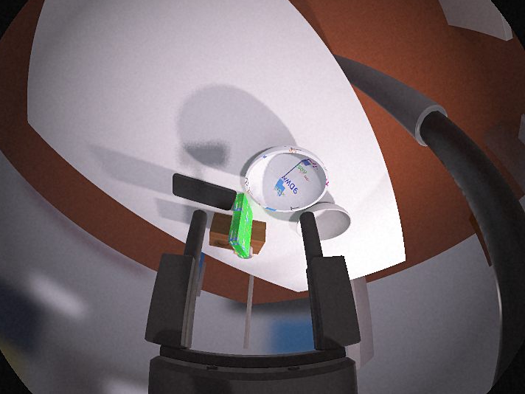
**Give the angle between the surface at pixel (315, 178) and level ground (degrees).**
49

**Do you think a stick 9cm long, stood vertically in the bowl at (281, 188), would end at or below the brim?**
Nope

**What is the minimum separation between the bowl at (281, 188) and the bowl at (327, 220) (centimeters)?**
3

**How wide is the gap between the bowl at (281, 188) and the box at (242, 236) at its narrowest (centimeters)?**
4

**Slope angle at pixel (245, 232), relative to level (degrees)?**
90

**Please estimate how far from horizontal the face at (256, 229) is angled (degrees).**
90

